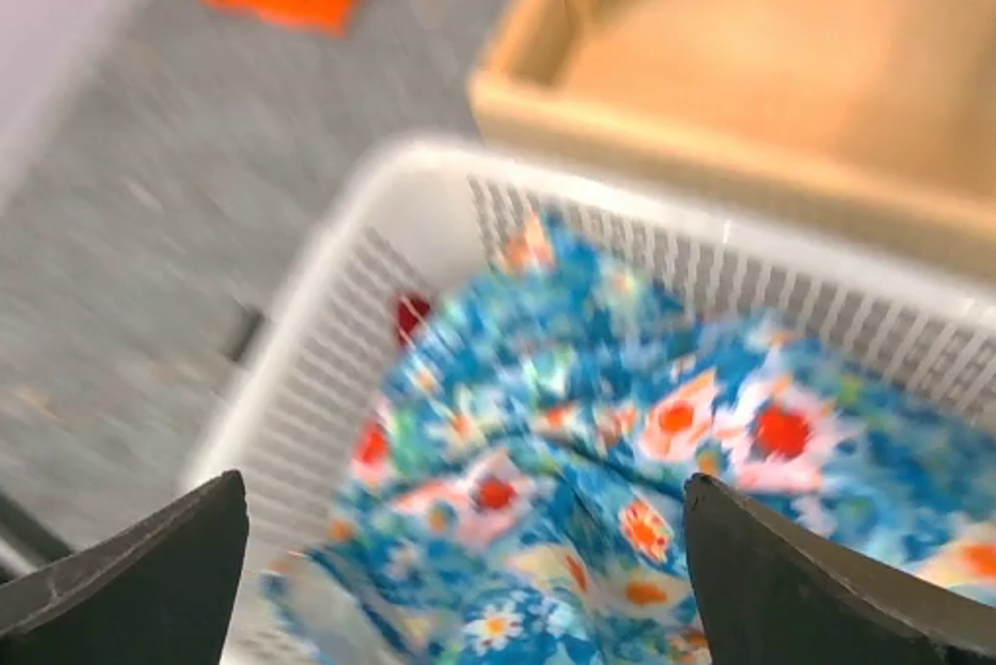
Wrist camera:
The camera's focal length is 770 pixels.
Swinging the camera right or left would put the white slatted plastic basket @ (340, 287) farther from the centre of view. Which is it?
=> right
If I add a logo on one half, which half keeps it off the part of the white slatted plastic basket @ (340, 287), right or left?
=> right
